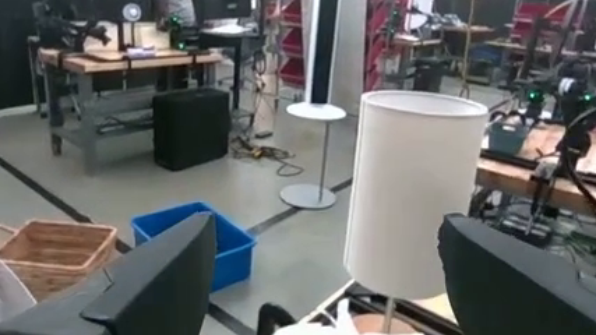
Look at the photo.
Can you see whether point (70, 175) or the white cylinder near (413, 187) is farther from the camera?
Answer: point (70, 175)
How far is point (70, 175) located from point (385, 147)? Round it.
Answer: roughly 334cm
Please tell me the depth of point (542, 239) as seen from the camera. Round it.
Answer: roughly 254cm
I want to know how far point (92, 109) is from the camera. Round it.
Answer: roughly 336cm
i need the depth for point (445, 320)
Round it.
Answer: roughly 78cm
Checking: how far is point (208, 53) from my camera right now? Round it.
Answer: roughly 380cm
